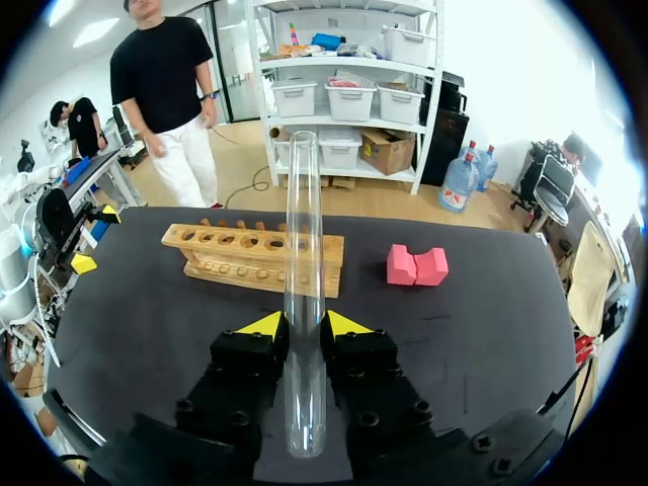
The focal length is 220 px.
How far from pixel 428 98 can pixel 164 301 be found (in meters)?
1.785

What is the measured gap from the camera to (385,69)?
123.7 centimetres

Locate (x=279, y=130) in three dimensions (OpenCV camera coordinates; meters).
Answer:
(-0.211, -0.717, 1.317)

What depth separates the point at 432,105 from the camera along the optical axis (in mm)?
1016

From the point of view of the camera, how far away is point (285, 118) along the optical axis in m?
1.269

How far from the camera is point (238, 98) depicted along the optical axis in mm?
2782

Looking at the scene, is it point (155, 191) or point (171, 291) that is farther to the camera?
point (155, 191)

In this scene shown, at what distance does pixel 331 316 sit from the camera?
9.5 centimetres

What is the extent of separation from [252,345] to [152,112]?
3.757 feet

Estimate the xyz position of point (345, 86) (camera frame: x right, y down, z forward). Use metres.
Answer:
(0.196, -0.847, 0.988)

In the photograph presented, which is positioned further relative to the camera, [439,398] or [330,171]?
[330,171]

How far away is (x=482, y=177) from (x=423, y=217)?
0.872m

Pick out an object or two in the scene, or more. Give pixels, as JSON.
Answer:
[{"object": "test tube", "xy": [302, 203]}]

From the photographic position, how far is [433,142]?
1.346 m

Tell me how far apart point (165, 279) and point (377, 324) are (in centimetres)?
33.3

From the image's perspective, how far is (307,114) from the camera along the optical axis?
4.118 feet

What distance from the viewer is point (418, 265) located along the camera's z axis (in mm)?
275

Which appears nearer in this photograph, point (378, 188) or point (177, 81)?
point (177, 81)
